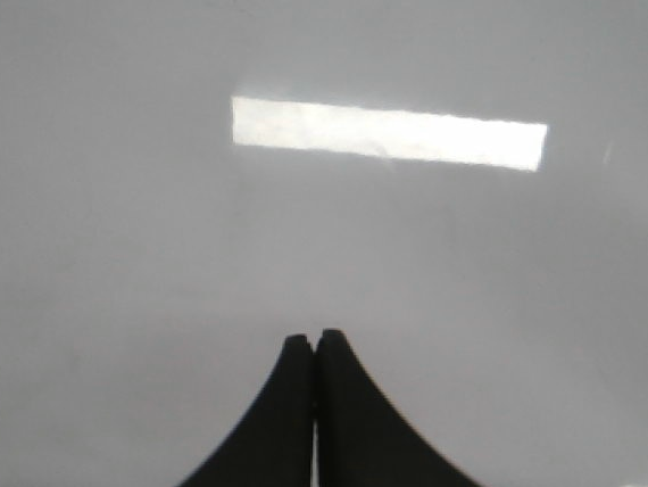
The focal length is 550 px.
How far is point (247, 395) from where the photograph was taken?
191 mm

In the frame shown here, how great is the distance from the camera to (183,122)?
0.219 metres

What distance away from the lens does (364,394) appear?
0.293ft

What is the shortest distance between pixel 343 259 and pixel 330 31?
98mm

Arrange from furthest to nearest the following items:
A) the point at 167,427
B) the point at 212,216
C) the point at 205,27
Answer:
the point at 205,27
the point at 212,216
the point at 167,427

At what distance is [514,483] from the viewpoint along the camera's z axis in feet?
0.598

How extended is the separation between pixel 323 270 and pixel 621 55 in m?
0.148

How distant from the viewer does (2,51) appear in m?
0.229

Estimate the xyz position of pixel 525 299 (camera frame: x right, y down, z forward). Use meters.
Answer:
(0.071, 0.020, 0.199)

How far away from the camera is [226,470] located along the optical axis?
70 mm

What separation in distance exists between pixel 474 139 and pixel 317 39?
76 millimetres

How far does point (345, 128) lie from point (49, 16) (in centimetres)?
13.5

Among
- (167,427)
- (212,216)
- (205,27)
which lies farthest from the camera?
(205,27)

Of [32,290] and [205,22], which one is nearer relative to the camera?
[32,290]

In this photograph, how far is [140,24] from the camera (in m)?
0.231

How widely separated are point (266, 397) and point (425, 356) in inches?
4.52

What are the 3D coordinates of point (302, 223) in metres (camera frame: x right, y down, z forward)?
(-0.008, -0.007, 0.207)

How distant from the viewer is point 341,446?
0.076m

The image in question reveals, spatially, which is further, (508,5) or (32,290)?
(508,5)

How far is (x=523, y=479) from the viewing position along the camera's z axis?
0.183m

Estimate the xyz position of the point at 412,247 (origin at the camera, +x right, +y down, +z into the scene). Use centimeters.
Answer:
(3.2, 0.1, 20.4)

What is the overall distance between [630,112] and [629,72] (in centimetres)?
1.8

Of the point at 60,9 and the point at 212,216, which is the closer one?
the point at 212,216
